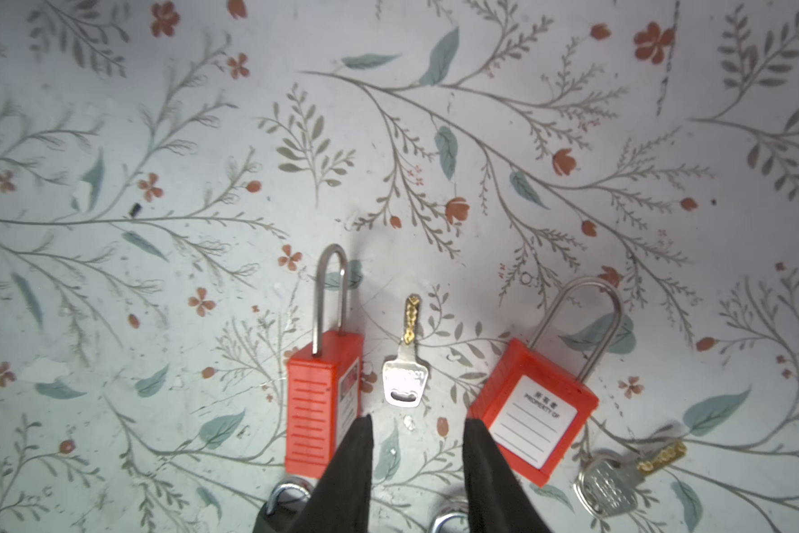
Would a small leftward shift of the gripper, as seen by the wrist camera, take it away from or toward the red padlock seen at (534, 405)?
away from
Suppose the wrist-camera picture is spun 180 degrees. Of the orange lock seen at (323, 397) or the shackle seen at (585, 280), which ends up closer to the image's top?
the orange lock
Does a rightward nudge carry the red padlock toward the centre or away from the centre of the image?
away from the centre
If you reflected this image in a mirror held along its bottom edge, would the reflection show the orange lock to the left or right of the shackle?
left
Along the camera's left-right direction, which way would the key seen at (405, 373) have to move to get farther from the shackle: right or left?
left
